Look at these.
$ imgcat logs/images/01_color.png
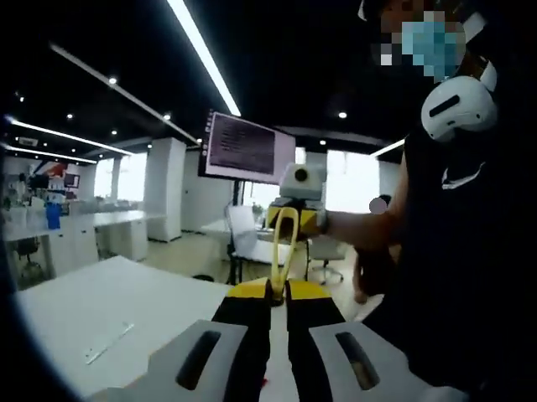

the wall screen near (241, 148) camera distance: 2.8 ft
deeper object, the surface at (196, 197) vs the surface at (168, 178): the surface at (196, 197)
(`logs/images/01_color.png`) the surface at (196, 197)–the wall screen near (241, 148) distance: 14.2 ft
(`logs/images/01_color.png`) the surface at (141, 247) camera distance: 8.1 ft
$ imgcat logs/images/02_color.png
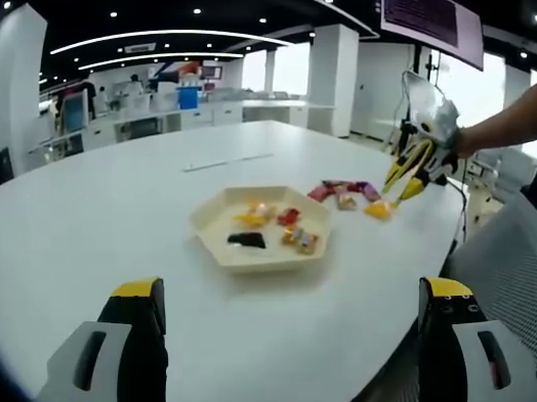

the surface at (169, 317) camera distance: 0.6 ft
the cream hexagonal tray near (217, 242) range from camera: 1.0 ft
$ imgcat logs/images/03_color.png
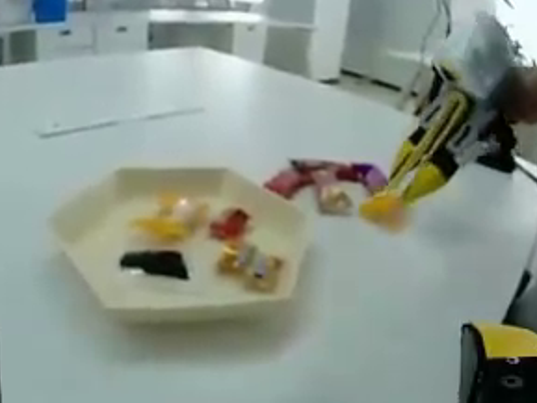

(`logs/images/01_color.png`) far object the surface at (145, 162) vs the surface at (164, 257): the surface at (145, 162)
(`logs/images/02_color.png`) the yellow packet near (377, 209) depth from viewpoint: 1.2 ft
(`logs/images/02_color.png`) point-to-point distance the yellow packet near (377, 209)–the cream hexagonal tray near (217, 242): 1.0 ft
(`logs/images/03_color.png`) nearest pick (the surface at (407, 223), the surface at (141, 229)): the surface at (141, 229)
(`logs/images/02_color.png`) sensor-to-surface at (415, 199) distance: 1.5 ft
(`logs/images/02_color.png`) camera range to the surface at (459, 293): 0.2 ft
